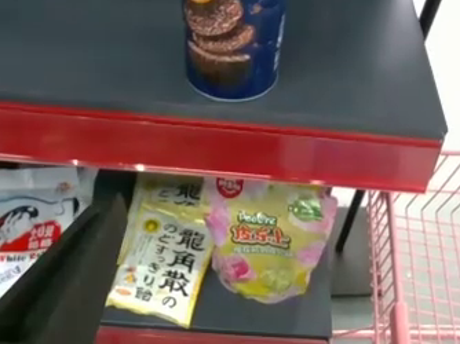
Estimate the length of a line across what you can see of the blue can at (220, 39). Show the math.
Physical span ≈ 5.8 cm
Opposite edges: (186, 39), (281, 39)
Apparent span = 281 - 186 = 95 px
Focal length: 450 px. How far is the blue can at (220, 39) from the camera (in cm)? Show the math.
Depth = focal length × physical span / apparent span = 450 × 5.8 / 95 = 27.5 cm
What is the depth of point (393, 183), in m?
0.325
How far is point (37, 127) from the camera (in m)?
0.301
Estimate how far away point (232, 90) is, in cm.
29.7
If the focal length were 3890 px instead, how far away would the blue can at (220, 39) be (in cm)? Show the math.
Depth = focal length × physical span / apparent span = 3890 × 5.8 / 95 = 237.5 cm
